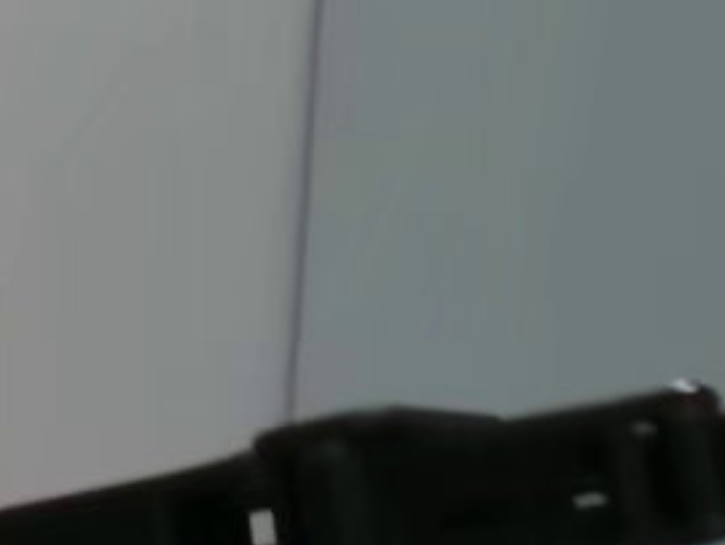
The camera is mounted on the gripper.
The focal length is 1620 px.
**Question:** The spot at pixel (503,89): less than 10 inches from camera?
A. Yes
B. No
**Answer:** B. No

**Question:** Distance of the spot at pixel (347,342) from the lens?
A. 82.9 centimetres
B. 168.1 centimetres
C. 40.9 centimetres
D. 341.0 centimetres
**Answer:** A. 82.9 centimetres

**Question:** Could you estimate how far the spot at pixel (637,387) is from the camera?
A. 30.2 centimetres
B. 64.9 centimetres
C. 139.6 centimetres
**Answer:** B. 64.9 centimetres

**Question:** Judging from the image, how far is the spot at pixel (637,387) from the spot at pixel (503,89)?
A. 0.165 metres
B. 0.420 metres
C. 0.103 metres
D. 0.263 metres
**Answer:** A. 0.165 metres

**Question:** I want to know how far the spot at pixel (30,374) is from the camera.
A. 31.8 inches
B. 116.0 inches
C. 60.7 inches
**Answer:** A. 31.8 inches

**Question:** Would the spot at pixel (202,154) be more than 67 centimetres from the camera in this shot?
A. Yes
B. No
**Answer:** A. Yes

